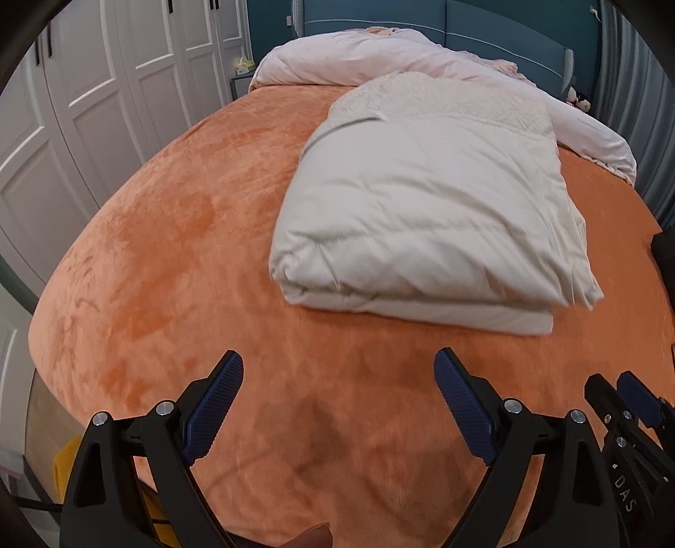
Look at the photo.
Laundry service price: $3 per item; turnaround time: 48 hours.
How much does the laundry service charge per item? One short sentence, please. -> The laundry service charges $3 per item.
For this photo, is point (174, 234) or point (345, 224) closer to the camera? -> Point (345, 224).
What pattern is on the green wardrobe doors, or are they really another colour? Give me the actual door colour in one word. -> White
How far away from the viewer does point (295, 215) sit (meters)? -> Approximately 0.171 m.
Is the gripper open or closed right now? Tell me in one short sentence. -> The gripper is open.
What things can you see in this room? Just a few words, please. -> Bed, folded quilt, headboard, wardrobe, curtain, gripper
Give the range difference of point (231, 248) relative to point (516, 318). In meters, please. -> Approximately 0.080 m.
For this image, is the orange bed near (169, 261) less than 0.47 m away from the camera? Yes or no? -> Yes.
